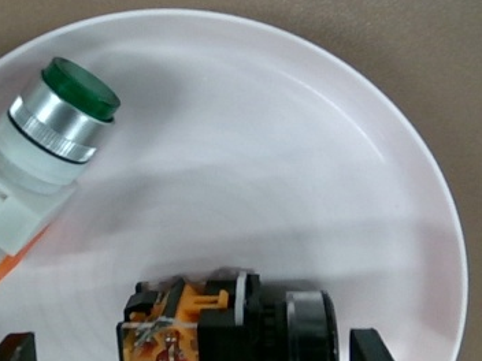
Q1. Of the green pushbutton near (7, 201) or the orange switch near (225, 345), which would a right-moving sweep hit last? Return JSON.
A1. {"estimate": "the orange switch"}

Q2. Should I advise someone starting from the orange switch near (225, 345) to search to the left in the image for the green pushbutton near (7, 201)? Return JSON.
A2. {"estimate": "yes"}

